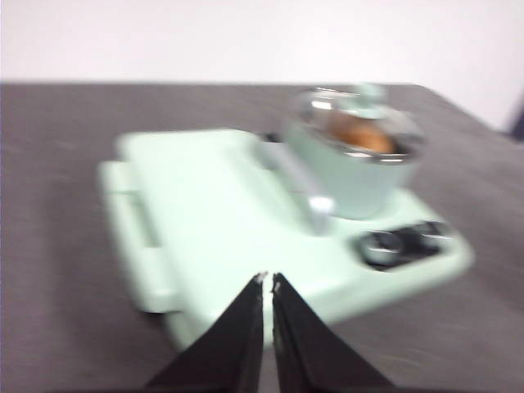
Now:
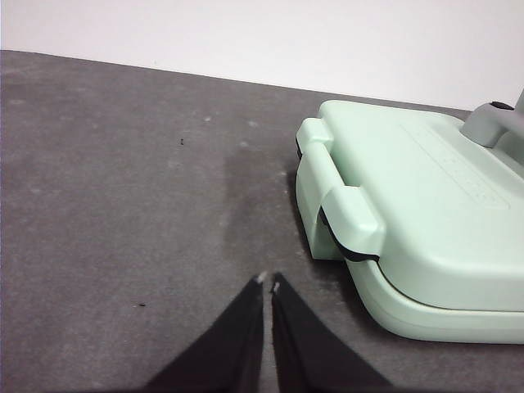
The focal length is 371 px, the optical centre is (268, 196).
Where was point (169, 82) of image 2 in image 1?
out of view
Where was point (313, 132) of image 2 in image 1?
[116, 181]
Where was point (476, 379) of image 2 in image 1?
[261, 369]
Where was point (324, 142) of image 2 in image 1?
[129, 193]
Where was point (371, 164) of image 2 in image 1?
[164, 223]
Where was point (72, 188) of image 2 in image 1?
out of view
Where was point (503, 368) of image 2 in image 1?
hidden
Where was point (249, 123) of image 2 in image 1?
[64, 147]
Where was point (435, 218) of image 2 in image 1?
[209, 272]
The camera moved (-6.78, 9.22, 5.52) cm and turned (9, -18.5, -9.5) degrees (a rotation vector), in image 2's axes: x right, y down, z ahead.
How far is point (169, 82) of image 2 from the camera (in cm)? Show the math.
Match in image 1: out of view, so can't triangulate
Depth by eye ~ 61.8 cm
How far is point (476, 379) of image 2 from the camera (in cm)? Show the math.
Match in image 1: (261, 369)
Lens distortion: small
With the camera's turn undone = (261, 369) rotated by (-9, 18.5, 9.5) degrees = (351, 461)
Parallax in x = 351 - 476 = -125 px
Pixels from centre = 351 - 268 = 83 px
Depth = (focal length * move right - pixels from centre * move ahead) / parallax = (371 * (-6.78) - 83 * 5.52) / (-125) = (-2515.38 - 458.16) / (-125) = -2973.54 / (-125) = 23.8 cm
